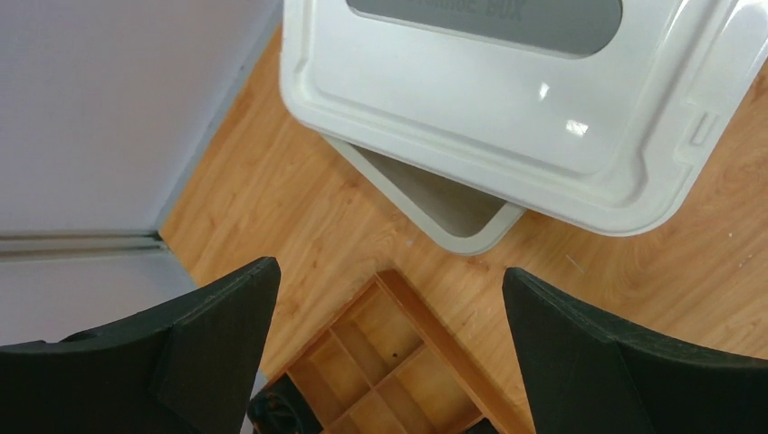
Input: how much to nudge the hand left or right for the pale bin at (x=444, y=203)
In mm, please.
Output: Right: 44mm
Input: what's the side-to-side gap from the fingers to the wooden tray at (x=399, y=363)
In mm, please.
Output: Right: 9mm
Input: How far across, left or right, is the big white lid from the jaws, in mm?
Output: Right: 74mm
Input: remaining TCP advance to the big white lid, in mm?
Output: Approximately 144mm
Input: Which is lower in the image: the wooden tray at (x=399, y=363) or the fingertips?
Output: The wooden tray at (x=399, y=363)
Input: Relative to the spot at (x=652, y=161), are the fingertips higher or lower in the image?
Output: Lower
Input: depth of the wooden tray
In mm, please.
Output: Approximately 451mm
